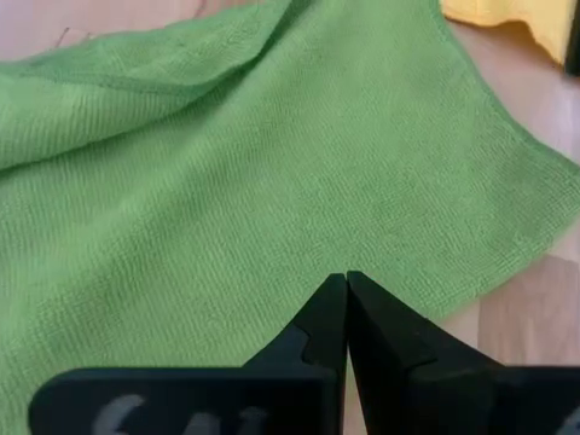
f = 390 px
Which is at a greater distance from the camera, the spot at x=120, y=77 or the spot at x=427, y=68?
A. the spot at x=427, y=68
B. the spot at x=120, y=77
=> A
I need to know which of the spot at x=56, y=178 and the spot at x=502, y=143 is farther from the camera.
A. the spot at x=502, y=143
B. the spot at x=56, y=178
=> A
How far is the spot at x=132, y=272 from where the picture was taken?
A. 7.9cm
B. 14.4cm
=> B
Quick check: how far is the spot at x=132, y=272 from the spot at x=427, y=68?
A. 24.5cm
B. 17.4cm
=> B
